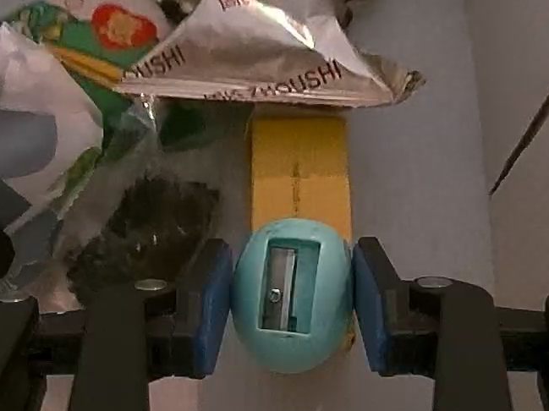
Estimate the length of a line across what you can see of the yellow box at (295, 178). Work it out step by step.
Actual size ≈ 2.9 cm
Edges: (251, 178), (348, 178)
Apparent size = 348 − 251 = 97 px
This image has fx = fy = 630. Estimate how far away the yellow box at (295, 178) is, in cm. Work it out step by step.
Distance from the camera = focal length × actual size ÷ apparent size = 630 × 2.9 ÷ 97 = 18.8 cm
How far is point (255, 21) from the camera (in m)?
0.19
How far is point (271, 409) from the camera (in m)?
0.19
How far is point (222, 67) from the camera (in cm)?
18.8
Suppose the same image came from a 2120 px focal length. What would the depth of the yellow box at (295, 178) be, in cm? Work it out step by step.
Distance from the camera = focal length × actual size ÷ apparent size = 2120 × 2.9 ÷ 97 = 63.4 cm
